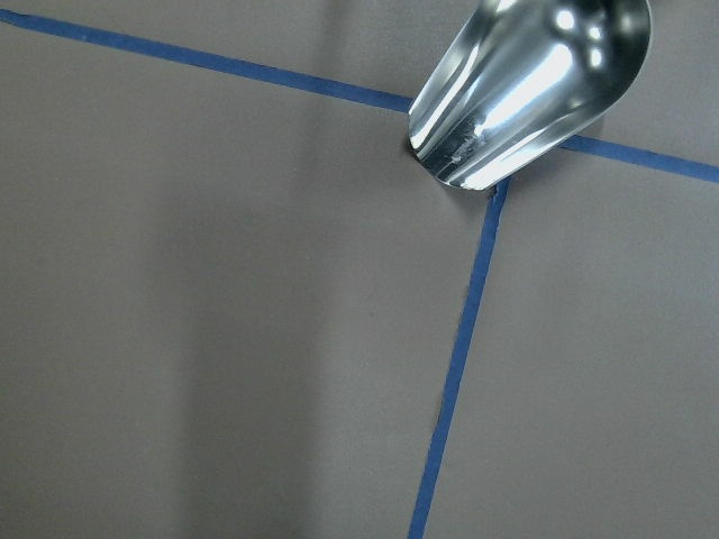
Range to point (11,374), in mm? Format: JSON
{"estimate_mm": 359}
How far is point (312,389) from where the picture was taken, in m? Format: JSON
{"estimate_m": 0.354}
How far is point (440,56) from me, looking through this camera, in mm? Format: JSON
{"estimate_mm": 337}
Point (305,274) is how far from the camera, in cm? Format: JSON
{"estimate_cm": 34.9}
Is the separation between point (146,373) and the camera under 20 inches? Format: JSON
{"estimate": true}
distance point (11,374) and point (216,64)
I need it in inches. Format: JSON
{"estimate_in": 10.0}
